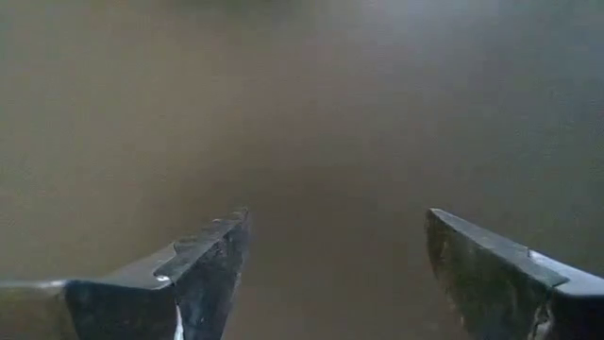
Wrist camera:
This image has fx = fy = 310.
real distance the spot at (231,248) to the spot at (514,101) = 0.18 m
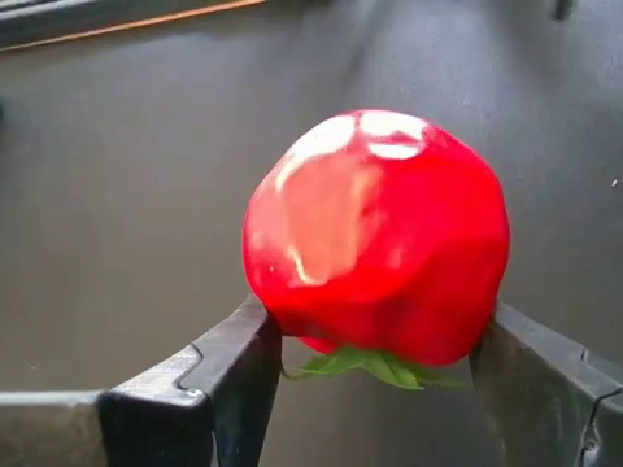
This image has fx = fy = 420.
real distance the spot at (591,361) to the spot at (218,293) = 0.15 m
